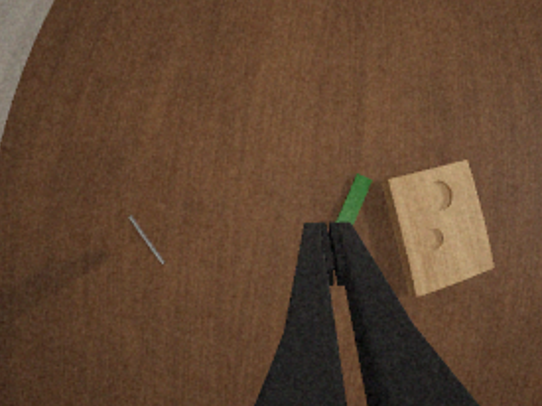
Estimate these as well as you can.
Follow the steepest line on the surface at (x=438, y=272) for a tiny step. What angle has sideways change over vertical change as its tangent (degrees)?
90

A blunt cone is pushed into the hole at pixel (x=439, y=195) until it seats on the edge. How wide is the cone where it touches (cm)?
2

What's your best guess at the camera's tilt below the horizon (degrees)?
83

